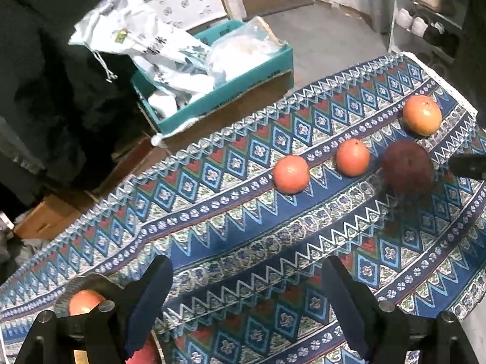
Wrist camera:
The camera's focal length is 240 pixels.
### Tell which is farther away: the smaller orange @ 291,172 or the teal crate.
Options: the teal crate | the smaller orange
the teal crate

### Planning a pinch grasp on the smaller orange @ 291,172: how wide is it?
Options: 1.7 centimetres | 4.3 centimetres | 2.7 centimetres
4.3 centimetres

